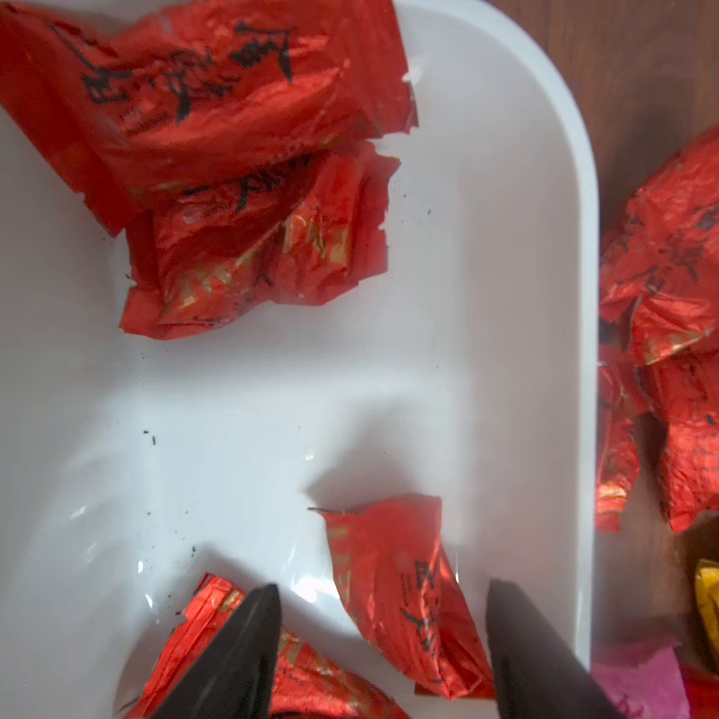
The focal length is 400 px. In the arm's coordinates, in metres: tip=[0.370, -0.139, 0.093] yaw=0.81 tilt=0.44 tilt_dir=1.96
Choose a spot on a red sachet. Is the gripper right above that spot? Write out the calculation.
Red sachet: pixel (397, 585)
Where the gripper would land: (355, 476)
Error right in the picture ≈ 0.011 m
Error up in the picture ≈ -0.026 m
Picture right, in the arm's axes = (cos(yaw), sin(yaw)) = (cos(0.81), sin(0.81)) = (0.689, 0.724)
Picture up, in the arm's axes = (-sin(yaw), cos(yaw)) = (-0.724, 0.689)
Move = error right × picture right + error up × picture up = 0.011 × (0.689, 0.724) + (-0.026) × (-0.724, 0.689) = (0.026, -0.010) m
Goal = tip + move = (0.370, -0.139) + (0.026, -0.010) = (0.396, -0.149) m
Length of the move = √(0.026² + (-0.010)²) = 0.028 m
Lined up (within 0.02 m)? 0.028 ≥ 0.02, so no
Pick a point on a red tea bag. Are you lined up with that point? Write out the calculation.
Red tea bag: pixel (233, 85)
Where the gripper would land: (355, 476)
Error right in the picture ≈ -0.035 m
Error up in the picture ≈ 0.117 m
Picture right, in the arm's axes = (cos(yaw), sin(yaw)) = (cos(0.81), sin(0.81)) = (0.689, 0.724)
Picture up, in the arm's axes = (-sin(yaw), cos(yaw)) = (-0.724, 0.689)
Move = error right × picture right + error up × picture up = -0.035 × (0.689, 0.724) + 0.117 × (-0.724, 0.689) = (-0.109, 0.055) m
Goal = tip + move = (0.370, -0.139) + (-0.109, 0.055) = (0.261, -0.084) m
Length of the move = √((-0.109)² + 0.055²) = 0.122 m
Lined up (within 0.02 m)? 0.122 ≥ 0.02, so no
